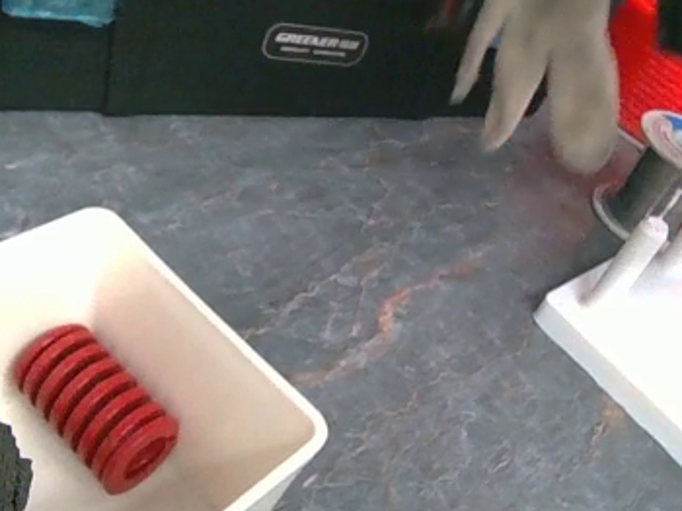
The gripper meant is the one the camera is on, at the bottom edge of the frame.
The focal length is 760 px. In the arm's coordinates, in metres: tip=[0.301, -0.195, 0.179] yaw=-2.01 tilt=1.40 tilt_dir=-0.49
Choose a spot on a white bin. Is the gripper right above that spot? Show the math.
White bin: pixel (211, 420)
Where the gripper would land: below the picture
Error right in the picture ~ -0.026 m
Error up in the picture ~ 0.100 m
Picture right, in the arm's axes = (cos(yaw), sin(yaw)) = (cos(-2.01), sin(-2.01)) = (-0.425, -0.905)
Picture up, in the arm's axes = (-sin(yaw), cos(yaw)) = (0.905, -0.425)
Move = error right * picture right + error up * picture up = -0.026 * (-0.425, -0.905) + 0.100 * (0.905, -0.425) = (0.102, -0.019) m
Goal = tip + move = (0.301, -0.195) + (0.102, -0.019) = (0.403, -0.214) m
Length of the move = sqrt(0.102**2 + (-0.019)**2) = 0.104 m
Lined up (within 0.02 m)? 0.104 >= 0.02, so no
